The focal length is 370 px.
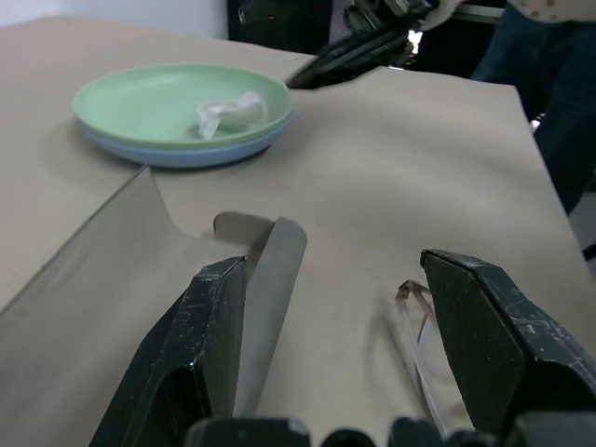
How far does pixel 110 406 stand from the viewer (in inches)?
2.24

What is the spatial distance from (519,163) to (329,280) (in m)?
0.252

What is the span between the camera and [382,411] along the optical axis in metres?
0.157

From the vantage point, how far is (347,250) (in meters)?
0.232

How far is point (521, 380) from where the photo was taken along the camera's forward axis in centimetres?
6.2

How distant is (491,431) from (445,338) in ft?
0.080

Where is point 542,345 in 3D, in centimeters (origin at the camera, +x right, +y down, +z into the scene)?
(4.1, 2.0, 6.1)

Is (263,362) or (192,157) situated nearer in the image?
(263,362)

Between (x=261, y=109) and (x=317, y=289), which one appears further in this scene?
(x=261, y=109)

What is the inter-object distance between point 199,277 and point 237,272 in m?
0.014

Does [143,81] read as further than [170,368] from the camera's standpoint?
Yes

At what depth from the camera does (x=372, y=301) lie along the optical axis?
20.3 cm

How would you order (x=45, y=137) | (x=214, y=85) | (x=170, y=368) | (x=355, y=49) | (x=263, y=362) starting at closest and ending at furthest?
(x=170, y=368)
(x=263, y=362)
(x=355, y=49)
(x=45, y=137)
(x=214, y=85)

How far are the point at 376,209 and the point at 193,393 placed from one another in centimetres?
22.6

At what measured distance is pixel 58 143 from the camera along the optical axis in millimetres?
311

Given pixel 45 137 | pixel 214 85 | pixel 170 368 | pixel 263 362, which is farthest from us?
pixel 214 85

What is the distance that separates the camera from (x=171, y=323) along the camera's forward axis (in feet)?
0.223

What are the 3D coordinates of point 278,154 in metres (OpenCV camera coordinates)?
(-0.016, -0.062, 0.318)

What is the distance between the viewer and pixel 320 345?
178 millimetres

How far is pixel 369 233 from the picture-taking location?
24.7 centimetres

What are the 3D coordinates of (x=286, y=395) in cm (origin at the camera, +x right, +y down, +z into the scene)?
(-0.5, 7.4, 15.8)

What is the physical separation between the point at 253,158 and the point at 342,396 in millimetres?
207
